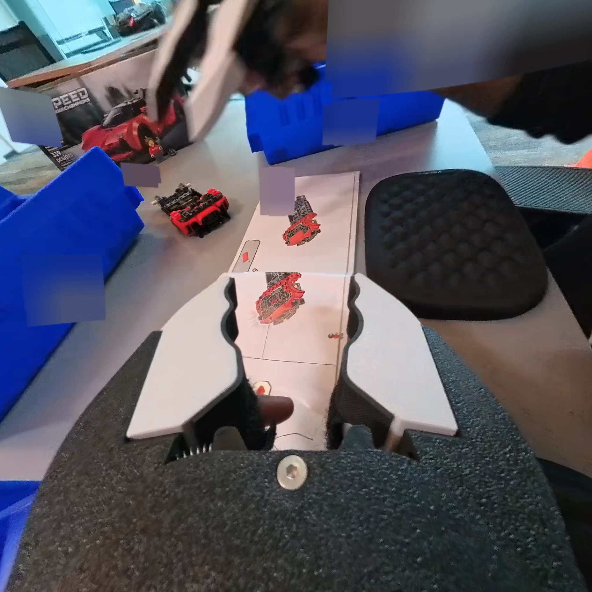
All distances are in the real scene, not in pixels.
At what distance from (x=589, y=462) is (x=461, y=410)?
0.135 meters

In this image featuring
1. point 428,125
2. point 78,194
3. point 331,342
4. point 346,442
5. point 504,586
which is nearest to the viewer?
point 504,586

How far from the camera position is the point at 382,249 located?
0.731ft

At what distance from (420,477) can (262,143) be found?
40.9 centimetres

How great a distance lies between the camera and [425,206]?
0.796 ft

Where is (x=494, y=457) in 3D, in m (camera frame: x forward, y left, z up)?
(0.056, -0.042, -0.035)

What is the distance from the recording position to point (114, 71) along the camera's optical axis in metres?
0.413

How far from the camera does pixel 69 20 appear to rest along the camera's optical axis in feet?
11.913

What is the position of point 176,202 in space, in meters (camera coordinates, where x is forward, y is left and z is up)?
(0.368, 0.173, 0.135)

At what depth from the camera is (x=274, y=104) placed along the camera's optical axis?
32.5 centimetres

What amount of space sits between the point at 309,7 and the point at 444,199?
18.8 centimetres

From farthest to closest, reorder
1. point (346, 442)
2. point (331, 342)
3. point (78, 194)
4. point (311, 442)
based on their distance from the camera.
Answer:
point (78, 194) > point (331, 342) > point (311, 442) > point (346, 442)

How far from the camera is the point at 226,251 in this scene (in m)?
0.290

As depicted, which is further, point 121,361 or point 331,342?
point 121,361

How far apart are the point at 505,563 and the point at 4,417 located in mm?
328

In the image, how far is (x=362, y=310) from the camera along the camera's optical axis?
9.9 cm

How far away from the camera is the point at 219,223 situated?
12.76 inches

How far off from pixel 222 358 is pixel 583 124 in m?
0.375

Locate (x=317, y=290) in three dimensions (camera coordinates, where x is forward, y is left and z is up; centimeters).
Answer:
(22.7, -1.9, 0.5)

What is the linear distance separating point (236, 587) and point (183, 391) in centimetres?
4.2

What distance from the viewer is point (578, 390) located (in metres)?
0.149

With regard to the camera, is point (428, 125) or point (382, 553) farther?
point (428, 125)
